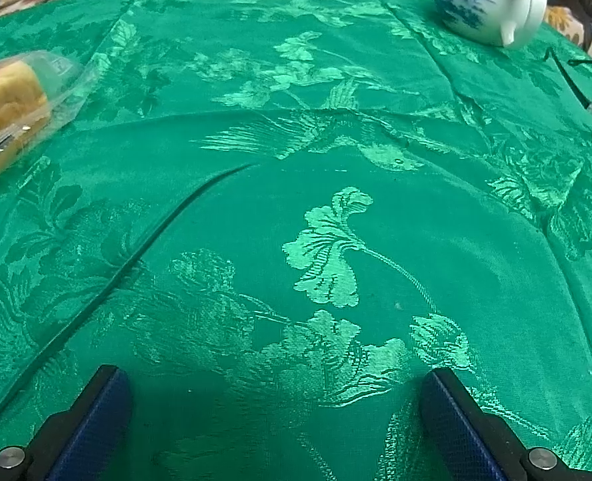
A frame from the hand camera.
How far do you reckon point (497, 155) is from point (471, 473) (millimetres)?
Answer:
163 millimetres
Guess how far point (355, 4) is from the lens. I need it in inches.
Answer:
13.4 inches
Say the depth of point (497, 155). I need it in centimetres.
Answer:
19.1 centimetres
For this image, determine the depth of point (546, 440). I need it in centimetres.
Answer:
10.2 centimetres
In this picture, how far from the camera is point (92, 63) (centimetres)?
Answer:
24.8 centimetres
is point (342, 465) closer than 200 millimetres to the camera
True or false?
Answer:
True
